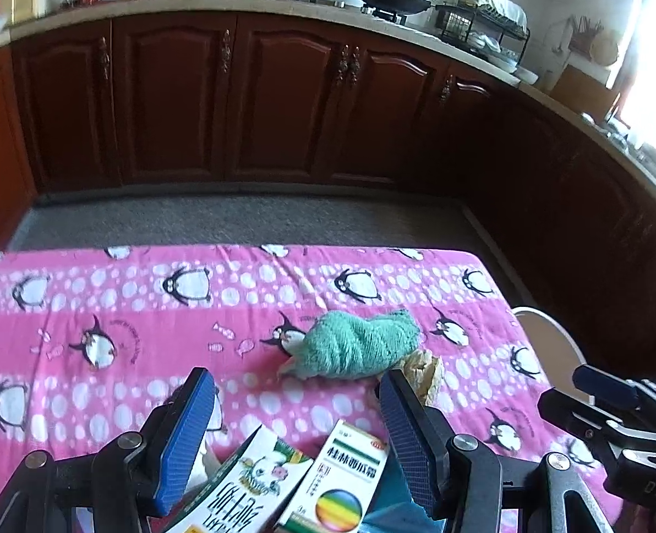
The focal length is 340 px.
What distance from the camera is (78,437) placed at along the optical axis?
19.6cm

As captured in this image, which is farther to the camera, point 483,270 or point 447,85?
point 447,85

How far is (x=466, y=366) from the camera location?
0.353m

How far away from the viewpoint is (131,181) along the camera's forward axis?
1.129 meters

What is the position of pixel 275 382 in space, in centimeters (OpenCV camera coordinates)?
(-4.6, 10.3, 28.9)

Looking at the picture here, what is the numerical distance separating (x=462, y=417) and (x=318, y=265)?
237 mm

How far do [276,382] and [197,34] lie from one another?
1.065 meters

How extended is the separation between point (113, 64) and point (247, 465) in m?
1.180

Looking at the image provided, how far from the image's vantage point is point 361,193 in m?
1.508

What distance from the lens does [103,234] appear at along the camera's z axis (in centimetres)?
102.7

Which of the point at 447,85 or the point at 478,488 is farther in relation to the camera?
the point at 447,85

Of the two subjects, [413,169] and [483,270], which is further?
[413,169]

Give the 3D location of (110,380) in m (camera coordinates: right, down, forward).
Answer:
(-0.190, 0.098, 0.241)

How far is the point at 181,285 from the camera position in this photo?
33.4 centimetres

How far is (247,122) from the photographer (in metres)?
1.124

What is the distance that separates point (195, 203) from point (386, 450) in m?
1.238

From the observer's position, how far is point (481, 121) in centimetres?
134.8

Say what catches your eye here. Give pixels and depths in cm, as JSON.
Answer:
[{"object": "overlapping boxes", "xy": [280, 492], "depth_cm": 18.9}]
